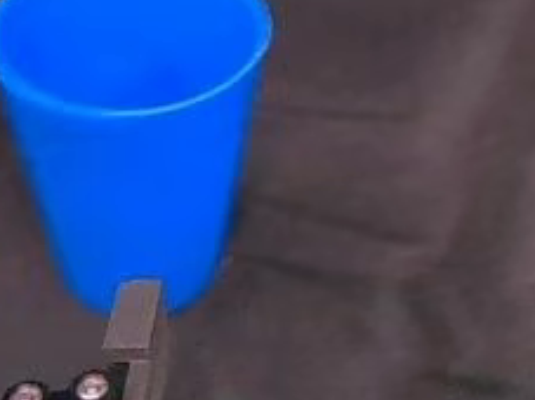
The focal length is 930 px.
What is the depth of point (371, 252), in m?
0.273
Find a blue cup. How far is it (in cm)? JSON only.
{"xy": [126, 57], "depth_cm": 25.3}
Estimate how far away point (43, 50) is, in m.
0.232
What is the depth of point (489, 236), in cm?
28.1
